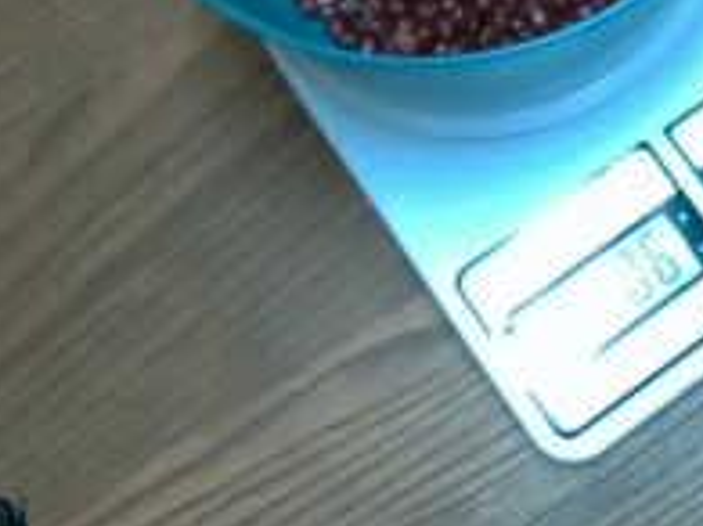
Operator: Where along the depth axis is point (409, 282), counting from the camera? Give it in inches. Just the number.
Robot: 14.0
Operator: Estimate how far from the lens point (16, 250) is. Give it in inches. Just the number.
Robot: 15.5
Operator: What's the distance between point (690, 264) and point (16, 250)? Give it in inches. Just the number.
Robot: 8.2
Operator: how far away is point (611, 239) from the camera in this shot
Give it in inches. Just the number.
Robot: 12.7
